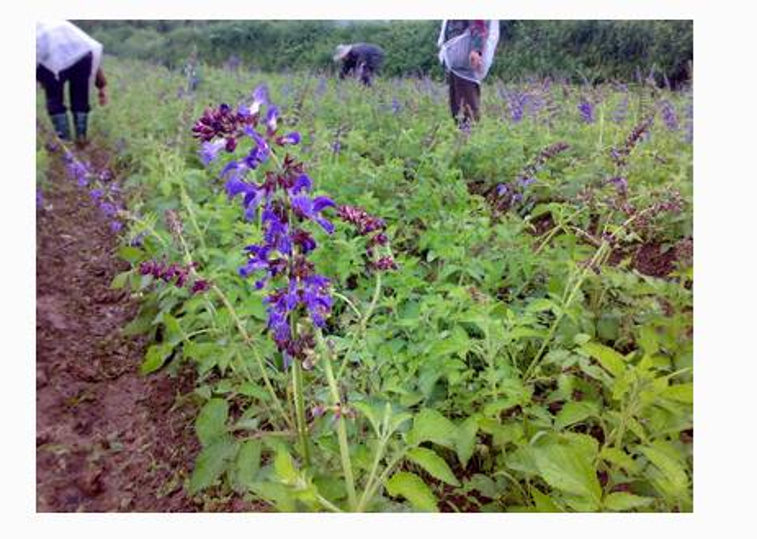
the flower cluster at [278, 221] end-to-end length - 190 millimeters
